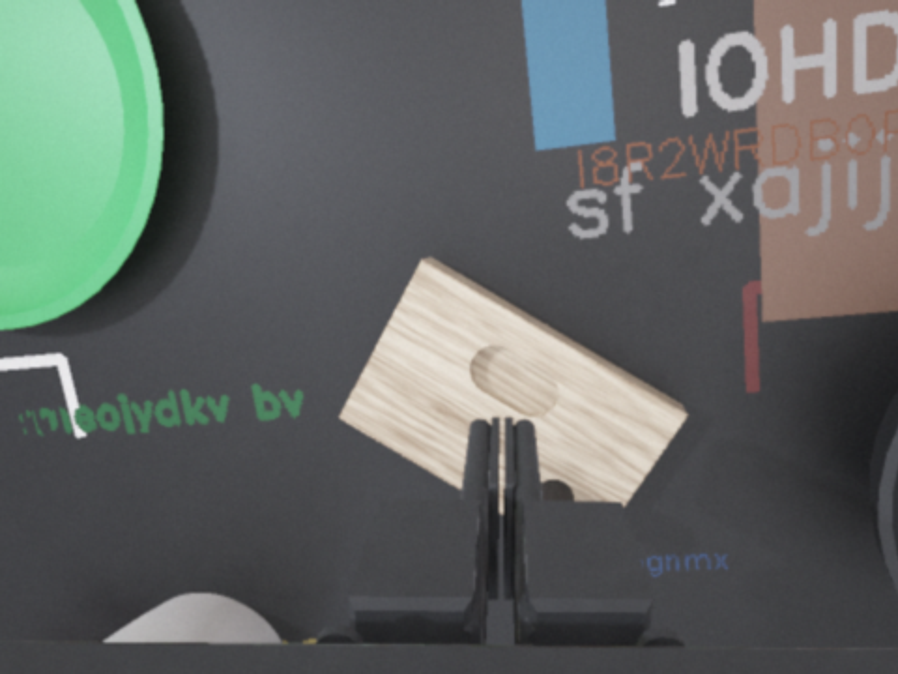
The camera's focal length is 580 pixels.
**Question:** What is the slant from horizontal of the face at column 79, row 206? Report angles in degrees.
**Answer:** 0°

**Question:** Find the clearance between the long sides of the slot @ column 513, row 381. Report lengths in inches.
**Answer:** 0.6 inches

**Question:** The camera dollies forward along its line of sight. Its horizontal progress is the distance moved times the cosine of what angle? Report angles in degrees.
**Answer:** 73°

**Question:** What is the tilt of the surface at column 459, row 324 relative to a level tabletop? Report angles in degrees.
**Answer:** 0°

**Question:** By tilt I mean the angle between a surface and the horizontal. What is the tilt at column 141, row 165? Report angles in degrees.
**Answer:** 32°

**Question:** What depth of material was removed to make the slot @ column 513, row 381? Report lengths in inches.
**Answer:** 0.2 inches

